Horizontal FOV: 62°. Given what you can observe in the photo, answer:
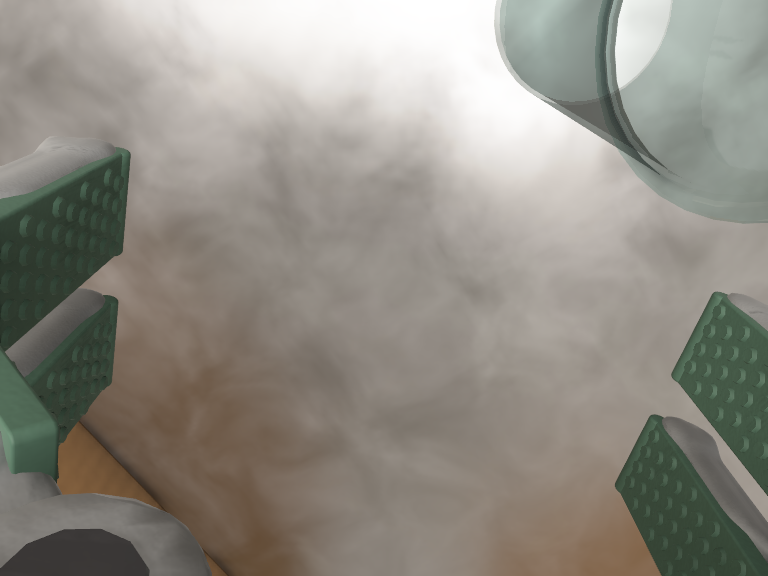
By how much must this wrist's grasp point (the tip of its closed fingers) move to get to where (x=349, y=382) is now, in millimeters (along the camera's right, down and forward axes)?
(-24, 45, 239)

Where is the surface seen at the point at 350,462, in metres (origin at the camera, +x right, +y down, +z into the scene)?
(-0.021, 0.108, 0.391)

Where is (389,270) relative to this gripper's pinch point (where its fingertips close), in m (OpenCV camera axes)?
(-0.001, -0.019, 0.210)

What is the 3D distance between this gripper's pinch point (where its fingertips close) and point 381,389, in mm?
246

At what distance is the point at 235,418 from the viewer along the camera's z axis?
0.38 m

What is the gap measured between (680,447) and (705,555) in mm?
22

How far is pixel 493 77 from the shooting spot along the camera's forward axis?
0.30 metres

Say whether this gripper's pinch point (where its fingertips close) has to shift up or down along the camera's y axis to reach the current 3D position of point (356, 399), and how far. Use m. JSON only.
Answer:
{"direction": "down", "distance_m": 0.056}

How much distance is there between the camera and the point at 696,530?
11.4cm

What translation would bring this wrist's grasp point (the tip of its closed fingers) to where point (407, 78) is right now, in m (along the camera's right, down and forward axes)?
(0.007, -0.108, 0.169)

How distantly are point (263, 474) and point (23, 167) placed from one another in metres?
0.33

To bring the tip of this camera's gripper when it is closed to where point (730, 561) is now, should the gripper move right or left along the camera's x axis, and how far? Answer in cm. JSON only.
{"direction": "right", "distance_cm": 5.4}

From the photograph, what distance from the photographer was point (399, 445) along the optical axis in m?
0.39

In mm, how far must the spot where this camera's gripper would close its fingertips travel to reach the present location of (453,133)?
201

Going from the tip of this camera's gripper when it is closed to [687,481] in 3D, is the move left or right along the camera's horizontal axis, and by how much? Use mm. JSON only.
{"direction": "right", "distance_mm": 54}

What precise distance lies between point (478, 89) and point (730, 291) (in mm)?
177

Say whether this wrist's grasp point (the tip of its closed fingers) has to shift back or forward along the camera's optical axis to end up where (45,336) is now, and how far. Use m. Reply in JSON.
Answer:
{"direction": "back", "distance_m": 0.022}

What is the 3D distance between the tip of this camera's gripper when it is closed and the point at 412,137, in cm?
19.9

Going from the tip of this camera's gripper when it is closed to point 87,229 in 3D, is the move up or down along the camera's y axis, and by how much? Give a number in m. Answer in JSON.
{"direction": "up", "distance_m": 0.019}

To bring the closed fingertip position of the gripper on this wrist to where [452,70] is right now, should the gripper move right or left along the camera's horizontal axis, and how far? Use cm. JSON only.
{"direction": "right", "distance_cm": 2.8}
